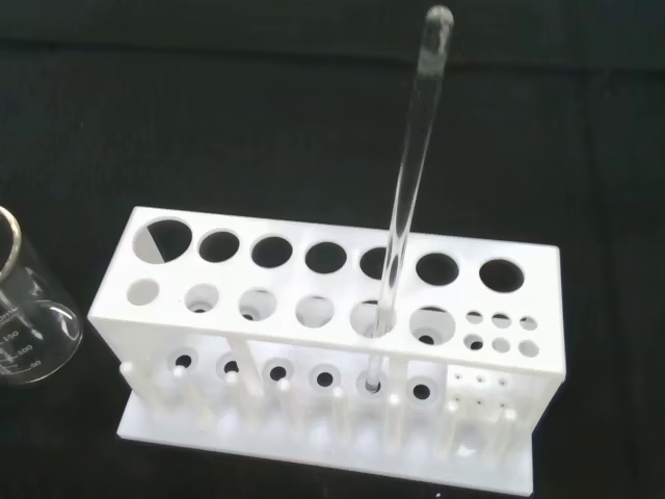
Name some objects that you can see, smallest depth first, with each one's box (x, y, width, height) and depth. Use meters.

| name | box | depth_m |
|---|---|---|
| glass stirring rod | [366, 6, 87, 387] | 0.197 |
| white test tube rack | [88, 208, 477, 287] | 0.303 |
| glass beaker | [0, 206, 82, 179] | 0.365 |

